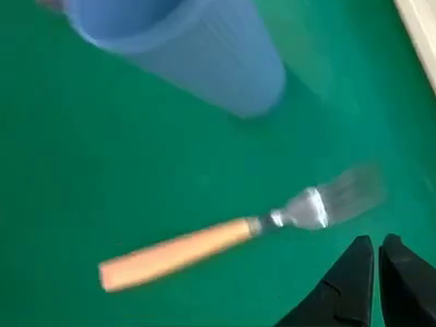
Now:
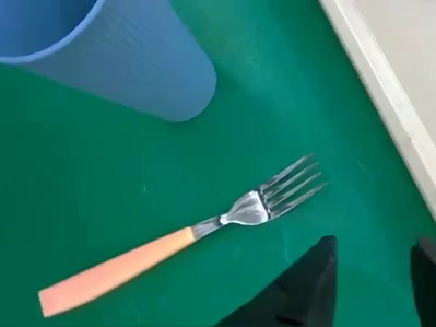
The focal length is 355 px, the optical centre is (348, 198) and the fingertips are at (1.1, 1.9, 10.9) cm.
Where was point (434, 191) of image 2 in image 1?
out of view
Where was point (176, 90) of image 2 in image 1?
[248, 86]
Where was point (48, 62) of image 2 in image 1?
[149, 55]
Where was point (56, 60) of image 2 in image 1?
[155, 53]
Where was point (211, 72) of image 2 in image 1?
[281, 71]
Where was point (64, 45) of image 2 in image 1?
[164, 40]
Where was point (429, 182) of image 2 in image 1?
out of view
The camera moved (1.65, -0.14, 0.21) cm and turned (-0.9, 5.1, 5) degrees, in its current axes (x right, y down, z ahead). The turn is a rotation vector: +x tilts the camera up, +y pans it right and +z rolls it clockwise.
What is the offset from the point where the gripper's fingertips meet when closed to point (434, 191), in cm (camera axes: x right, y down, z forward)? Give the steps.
Match in image 1: out of view, so can't triangulate
Depth by eye ≈ 19.1 cm
Right of the camera = (x − centre x) × depth ÷ focal length = (434 − 348) × 19.1 ÷ 355 = 4.6 cm
Down from the camera = (y − centre y) × depth ÷ focal length = (191 − 198) × 19.1 ÷ 355 = -0.4 cm
From the fingertips = (right, down, depth) − fingertips = (4.6, -0.4, 19.1) − (1.1, 1.9, 10.9) = (3.5, -2.3, 8.2) cm
Between the fingers? no
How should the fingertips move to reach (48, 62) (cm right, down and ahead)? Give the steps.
Match in image 1: (149, 55)
Lens distortion: small
With the camera's turn undone = (149, 55) rotated by (0.9, -5.1, -5) degrees = (91, 60)
Parallax in x = 91 − 48 = 43 px
Pixels from centre = 91 − 348 = -257 px
Depth = (focal length × move right − pixels from centre × move ahead) ÷ parallax = (355 × 1.65 − (-257) × 0.21) ÷ 43 = (585.75 − (-53.97)) ÷ 43 = 639.72 ÷ 43 = 14.9 cm
Right of the camera ≈ -12.8 cm
Down from the camera ≈ -5.8 cm
From the fingertips = (right, down, depth) − fingertips = (-12.8, -5.8, 14.9) − (1.1, 1.9, 10.9) = (-13.9, -7.7, 4.0) cm
Between the fingers? no
